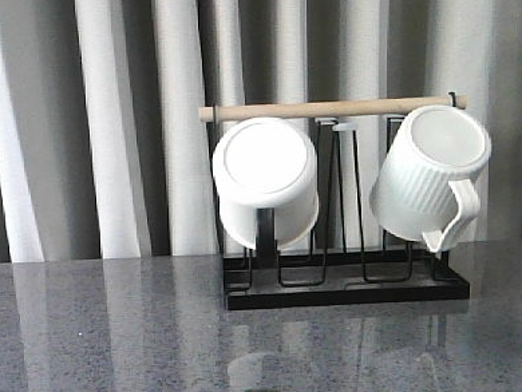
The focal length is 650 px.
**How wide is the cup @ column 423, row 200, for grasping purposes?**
About 8.5 cm.

